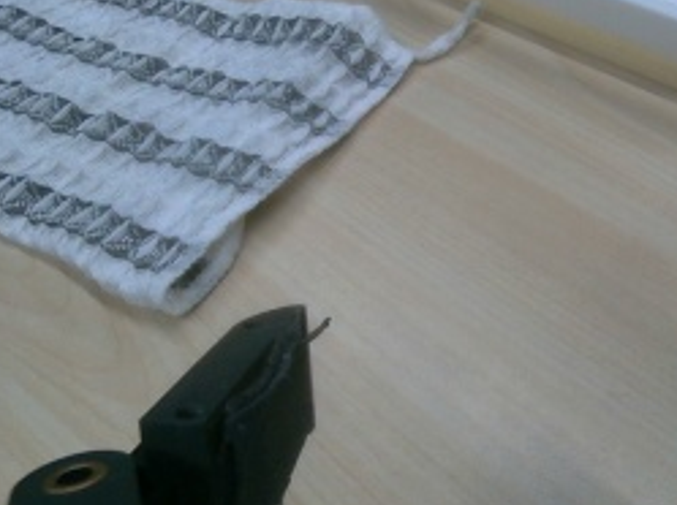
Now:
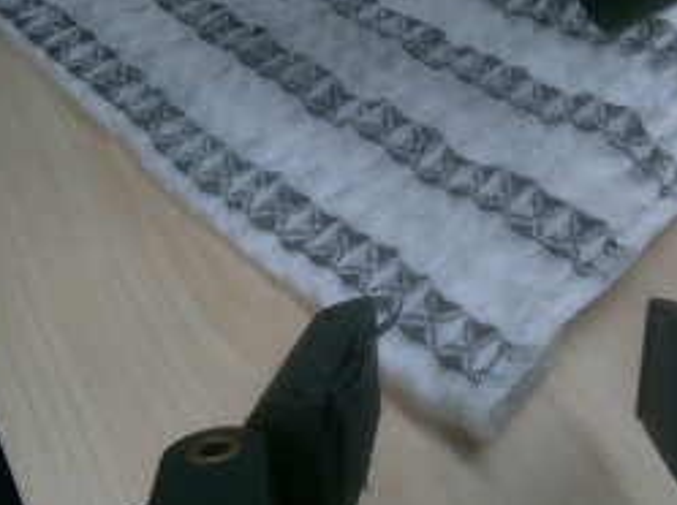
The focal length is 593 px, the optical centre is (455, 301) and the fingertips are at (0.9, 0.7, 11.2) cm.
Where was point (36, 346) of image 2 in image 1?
out of view
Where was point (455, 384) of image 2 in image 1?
[145, 277]
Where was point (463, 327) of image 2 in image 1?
[157, 243]
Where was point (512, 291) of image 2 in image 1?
[193, 214]
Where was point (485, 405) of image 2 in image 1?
[164, 284]
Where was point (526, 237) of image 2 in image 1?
[203, 177]
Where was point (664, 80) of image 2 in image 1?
[317, 58]
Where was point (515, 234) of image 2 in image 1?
[196, 177]
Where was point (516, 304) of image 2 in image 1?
[194, 220]
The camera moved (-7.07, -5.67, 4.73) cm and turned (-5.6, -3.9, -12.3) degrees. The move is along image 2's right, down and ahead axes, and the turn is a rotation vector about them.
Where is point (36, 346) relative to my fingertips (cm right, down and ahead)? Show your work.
Same point in image 1: out of view, so can't triangulate
Depth ≈ 13.5 cm
Right of the camera = (x − centre x) × depth / focal length = (36 − 455) × 13.5 / 593 = -9.5 cm
Down from the camera = (y − centre y) × depth / focal length = (346 − 301) × 13.5 / 593 = 1.0 cm
Offset = (right, down, depth) − fingertips = (-9.5, 1.0, 13.5) − (0.9, 0.7, 11.2) = (-10.4, 0.3, 2.3) cm
Between the fingers? no
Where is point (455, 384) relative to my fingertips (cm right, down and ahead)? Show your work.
Same point in image 1: (145, 277)
Lens distortion: small
Corrected for the turn = (145, 277) rotated by (5.6, 3.9, 12.3) degrees = (209, 160)
Disparity in x = 209 − 455 = -246 px
Pixels from centre = 209 − 455 = -246 px
Depth = (focal length × move right − pixels from centre × move ahead) / disparity = (593 × (-7.07) − (-246) × 4.73) / (-246) = (-4192.51 − (-1163.58)) / (-246) = -3028.93 / (-246) = 12.3 cm
Right of the camera = (x − centre x) × depth / focal length = (455 − 455) × 12.3 / 593 = 0.0 cm
Down from the camera = (y − centre y) × depth / focal length = (384 − 301) × 12.3 / 593 = 1.7 cm
Offset = (right, down, depth) − fingertips = (0.0, 1.7, 12.3) − (0.9, 0.7, 11.2) = (-0.9, 1.0, 1.1) cm
Between the fingers? maybe
